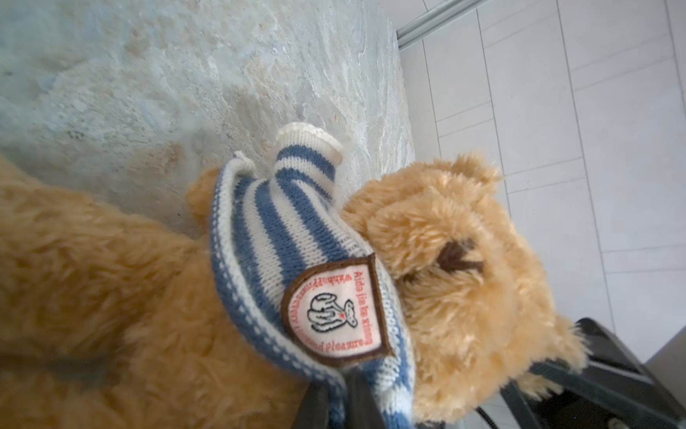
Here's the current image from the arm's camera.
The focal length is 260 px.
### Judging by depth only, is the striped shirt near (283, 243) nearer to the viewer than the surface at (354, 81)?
yes

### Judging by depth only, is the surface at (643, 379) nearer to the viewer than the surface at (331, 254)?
no

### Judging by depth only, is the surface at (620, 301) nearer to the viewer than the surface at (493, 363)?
no

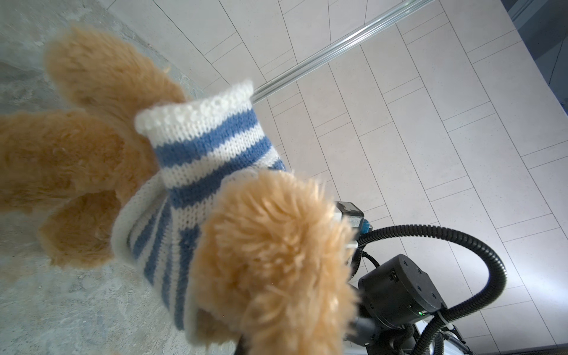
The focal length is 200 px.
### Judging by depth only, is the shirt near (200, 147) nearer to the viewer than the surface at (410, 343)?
yes

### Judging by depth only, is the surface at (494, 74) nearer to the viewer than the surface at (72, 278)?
no

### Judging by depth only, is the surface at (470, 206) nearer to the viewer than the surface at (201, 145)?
no

